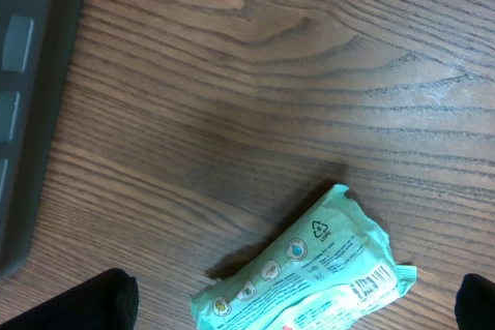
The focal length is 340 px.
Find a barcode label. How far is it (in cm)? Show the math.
Location: (377, 283)
Opposite edges: (357, 296), (391, 273)
Apparent span = √((391 − 357)² + (296 − 273)²) = 41 px
Actual span ≈ 2.4 cm
Depth = focal length × actual span ÷ apparent span = 340 × 2.4 ÷ 41 = 19.9 cm
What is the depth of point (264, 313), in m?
0.200
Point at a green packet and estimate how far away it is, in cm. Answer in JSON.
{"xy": [324, 276], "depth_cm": 19.3}
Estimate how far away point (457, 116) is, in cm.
19.2
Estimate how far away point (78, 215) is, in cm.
23.0
